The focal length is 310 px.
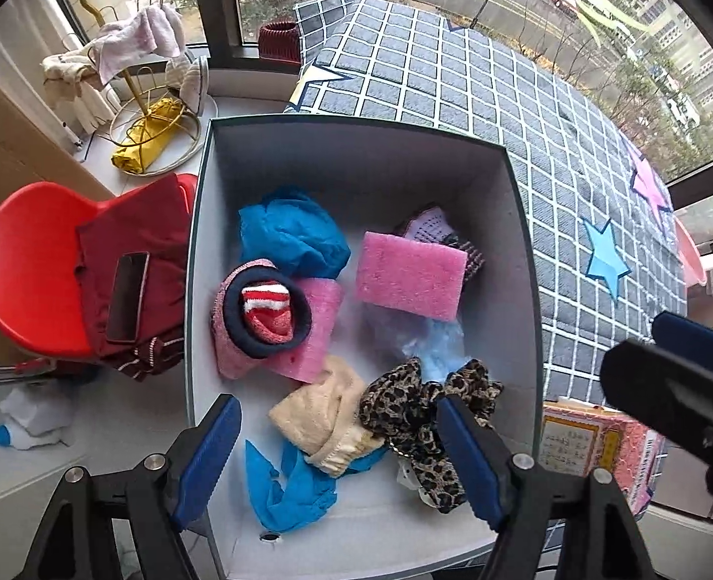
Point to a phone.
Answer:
(128, 297)

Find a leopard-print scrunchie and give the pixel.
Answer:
(411, 408)

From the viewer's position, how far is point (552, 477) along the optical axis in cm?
6.4

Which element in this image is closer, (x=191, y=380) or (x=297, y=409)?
(x=191, y=380)

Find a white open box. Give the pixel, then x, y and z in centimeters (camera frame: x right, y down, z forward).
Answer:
(226, 187), at (-11.1, -9.1, 24.0)

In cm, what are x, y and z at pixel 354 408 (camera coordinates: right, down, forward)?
(-0.1, 9.9, 24.5)

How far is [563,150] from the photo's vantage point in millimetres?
447

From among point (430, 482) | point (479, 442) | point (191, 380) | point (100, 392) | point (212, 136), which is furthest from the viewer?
point (100, 392)

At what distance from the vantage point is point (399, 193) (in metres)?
0.30

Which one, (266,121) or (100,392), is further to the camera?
(100,392)

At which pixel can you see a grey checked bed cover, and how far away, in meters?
(472, 82), 0.430 meters

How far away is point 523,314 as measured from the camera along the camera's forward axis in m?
0.22

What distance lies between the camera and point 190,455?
70mm

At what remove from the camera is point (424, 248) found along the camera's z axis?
0.774 ft

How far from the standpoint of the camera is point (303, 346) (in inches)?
9.48

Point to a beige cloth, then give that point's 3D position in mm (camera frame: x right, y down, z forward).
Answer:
(319, 415), at (-30, 103, 236)

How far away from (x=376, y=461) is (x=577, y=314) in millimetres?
370

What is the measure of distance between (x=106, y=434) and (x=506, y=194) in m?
0.95

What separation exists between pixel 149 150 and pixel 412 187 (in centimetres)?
83.7

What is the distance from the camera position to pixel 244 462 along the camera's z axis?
9.78 inches

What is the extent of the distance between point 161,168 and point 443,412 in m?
0.94

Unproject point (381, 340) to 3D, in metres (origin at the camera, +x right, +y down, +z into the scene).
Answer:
(0.024, 0.047, 0.281)

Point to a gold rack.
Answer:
[146,102]
